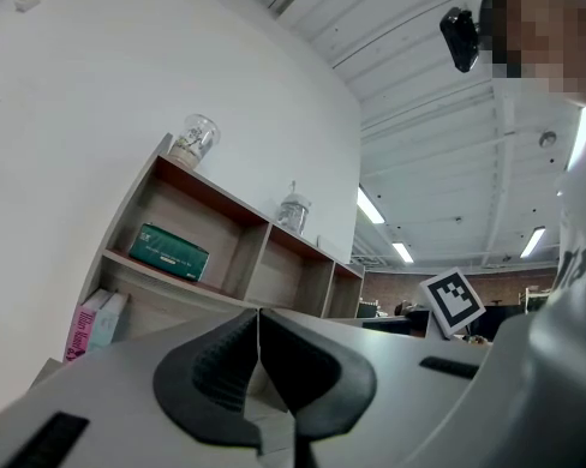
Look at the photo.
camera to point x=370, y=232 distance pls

around 13.5 ft

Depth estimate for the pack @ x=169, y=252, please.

around 1.0 ft

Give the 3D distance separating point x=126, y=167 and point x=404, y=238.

around 16.1 ft

